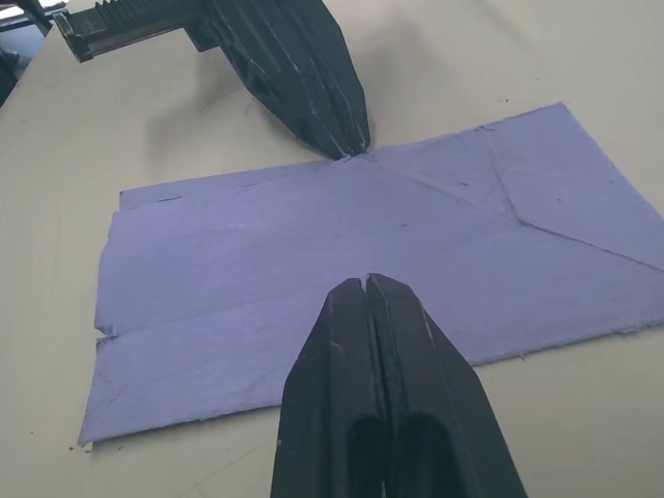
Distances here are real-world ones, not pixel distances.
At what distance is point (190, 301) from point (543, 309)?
8.9 cm

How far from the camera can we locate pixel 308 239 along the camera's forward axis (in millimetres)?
116

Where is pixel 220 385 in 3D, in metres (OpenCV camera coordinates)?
(-0.026, 0.032, 0.095)

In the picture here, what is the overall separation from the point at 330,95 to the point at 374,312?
7.8cm

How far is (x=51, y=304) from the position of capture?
0.12 meters

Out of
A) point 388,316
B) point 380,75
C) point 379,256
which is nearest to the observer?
point 388,316

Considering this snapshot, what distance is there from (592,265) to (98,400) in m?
0.12

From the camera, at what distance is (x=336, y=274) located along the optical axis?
108 millimetres

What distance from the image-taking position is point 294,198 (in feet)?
0.41

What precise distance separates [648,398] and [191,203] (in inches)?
5.09

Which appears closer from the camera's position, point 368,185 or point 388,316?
point 388,316

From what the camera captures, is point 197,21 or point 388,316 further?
point 197,21

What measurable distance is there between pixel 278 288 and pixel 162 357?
0.03m

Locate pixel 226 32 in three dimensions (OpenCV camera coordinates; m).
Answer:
(-0.033, -0.068, 0.128)

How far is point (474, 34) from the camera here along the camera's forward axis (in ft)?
0.56

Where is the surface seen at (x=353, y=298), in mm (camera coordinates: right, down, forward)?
(4, 10, 81)

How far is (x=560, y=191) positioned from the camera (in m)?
0.11

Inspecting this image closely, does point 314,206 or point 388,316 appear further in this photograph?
point 314,206

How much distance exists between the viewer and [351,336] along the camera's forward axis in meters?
0.07

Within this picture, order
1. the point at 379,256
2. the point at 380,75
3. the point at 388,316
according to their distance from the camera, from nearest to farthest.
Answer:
the point at 388,316 < the point at 379,256 < the point at 380,75

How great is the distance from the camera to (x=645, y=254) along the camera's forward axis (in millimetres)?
95

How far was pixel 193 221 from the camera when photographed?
0.13 metres
